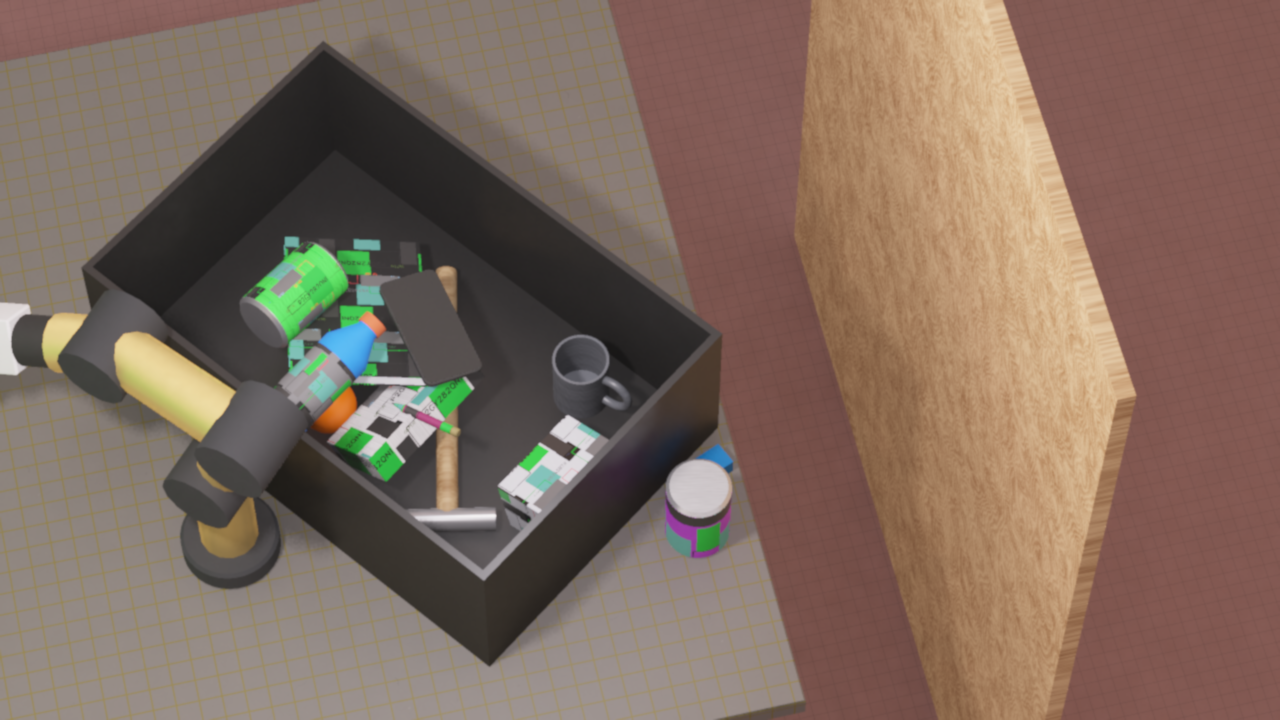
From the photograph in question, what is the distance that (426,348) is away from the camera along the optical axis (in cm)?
457.0

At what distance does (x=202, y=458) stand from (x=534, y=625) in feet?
1.540

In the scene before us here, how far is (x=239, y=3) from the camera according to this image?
233.79 inches

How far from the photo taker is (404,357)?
4.584 m

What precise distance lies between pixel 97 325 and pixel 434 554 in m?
0.445

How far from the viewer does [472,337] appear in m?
4.716

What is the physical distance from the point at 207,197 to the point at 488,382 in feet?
1.275

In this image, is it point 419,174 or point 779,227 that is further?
point 779,227

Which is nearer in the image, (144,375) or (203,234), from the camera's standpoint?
(144,375)

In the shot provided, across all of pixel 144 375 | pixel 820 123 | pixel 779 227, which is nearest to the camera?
pixel 144 375

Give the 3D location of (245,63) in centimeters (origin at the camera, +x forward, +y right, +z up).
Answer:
(490.5, -48.0, 36.1)

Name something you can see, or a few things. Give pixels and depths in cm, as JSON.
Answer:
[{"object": "mug", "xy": [584, 378], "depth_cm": 468.6}]

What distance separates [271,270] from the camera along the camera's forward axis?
4759 millimetres

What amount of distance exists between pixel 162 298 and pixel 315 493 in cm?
35.6

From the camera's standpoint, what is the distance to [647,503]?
461.4 cm

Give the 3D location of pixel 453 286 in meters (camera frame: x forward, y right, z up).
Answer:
(4.724, -0.219, 0.086)

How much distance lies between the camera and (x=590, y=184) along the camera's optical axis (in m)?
4.823

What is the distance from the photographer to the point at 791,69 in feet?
19.312
